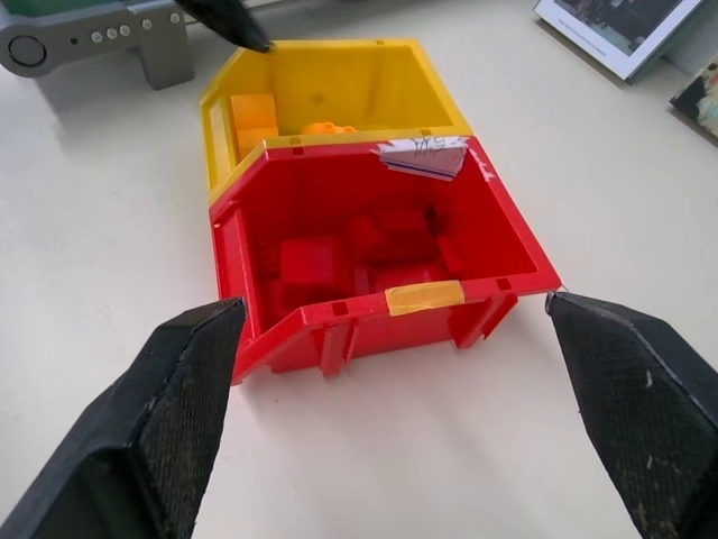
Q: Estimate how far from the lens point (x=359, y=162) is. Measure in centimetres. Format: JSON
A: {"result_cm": 27.1}
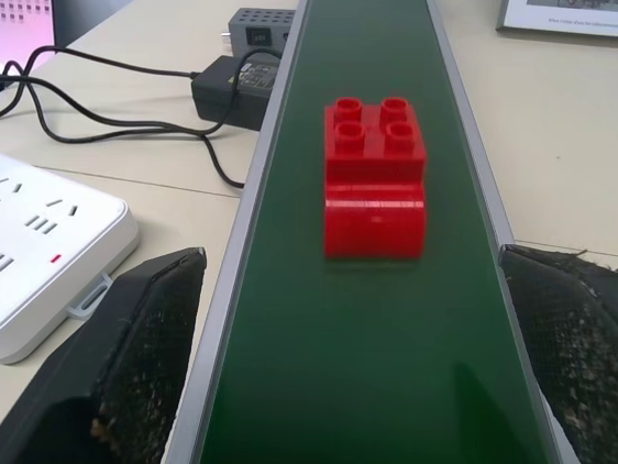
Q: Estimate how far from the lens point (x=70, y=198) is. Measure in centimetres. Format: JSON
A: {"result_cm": 24.5}
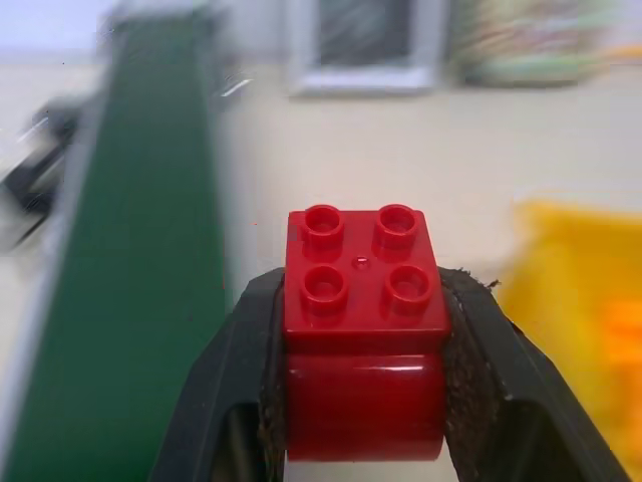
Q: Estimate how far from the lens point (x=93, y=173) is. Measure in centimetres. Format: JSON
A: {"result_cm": 22.8}
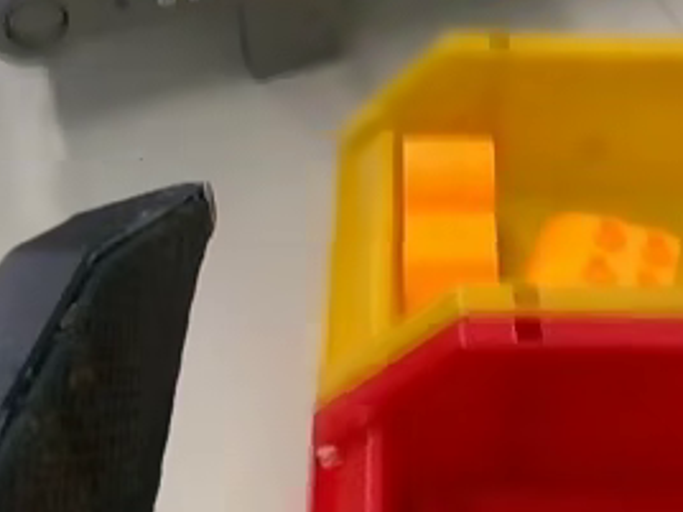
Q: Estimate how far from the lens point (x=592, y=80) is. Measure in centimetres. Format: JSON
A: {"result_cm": 34.0}
